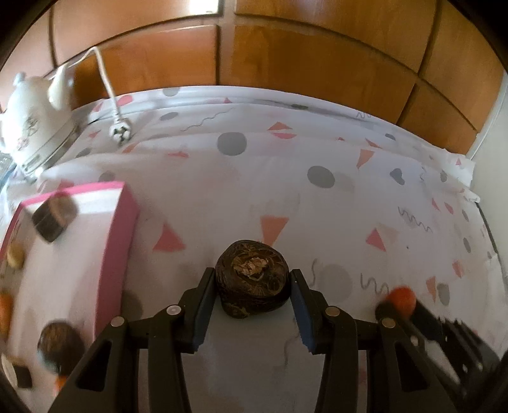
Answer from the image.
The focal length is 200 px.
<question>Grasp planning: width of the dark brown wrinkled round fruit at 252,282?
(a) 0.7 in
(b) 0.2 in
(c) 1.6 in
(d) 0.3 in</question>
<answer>c</answer>
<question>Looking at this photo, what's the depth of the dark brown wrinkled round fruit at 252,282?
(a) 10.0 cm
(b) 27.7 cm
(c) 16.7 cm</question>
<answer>a</answer>
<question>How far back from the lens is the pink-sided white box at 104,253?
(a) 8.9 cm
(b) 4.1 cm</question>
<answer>a</answer>
